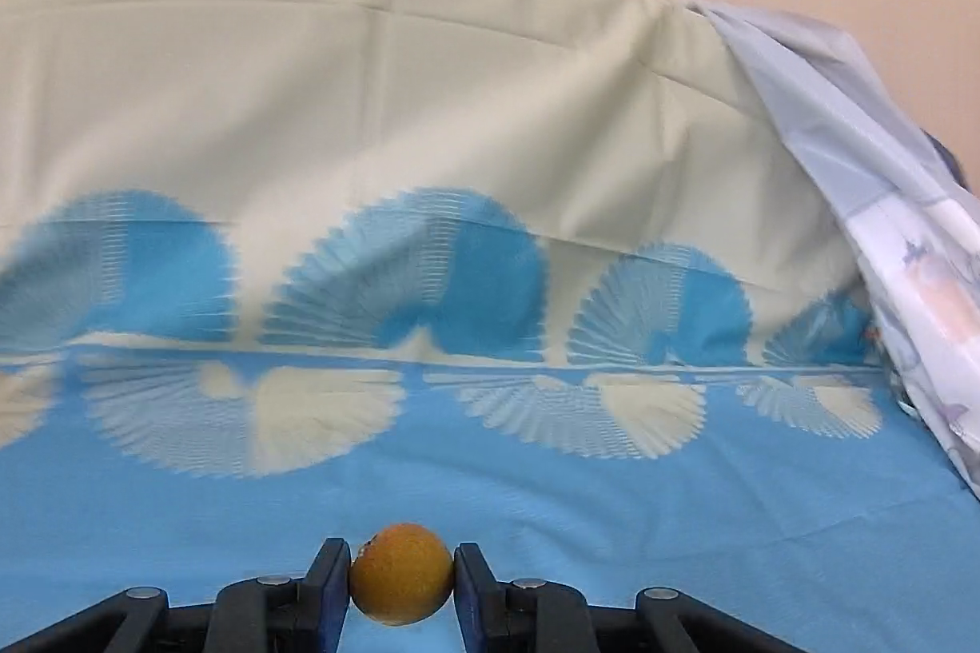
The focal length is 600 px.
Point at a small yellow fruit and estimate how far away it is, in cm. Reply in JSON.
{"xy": [402, 573], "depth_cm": 12.3}
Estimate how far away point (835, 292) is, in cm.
64.3
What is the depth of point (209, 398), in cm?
46.8
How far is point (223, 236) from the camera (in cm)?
48.4
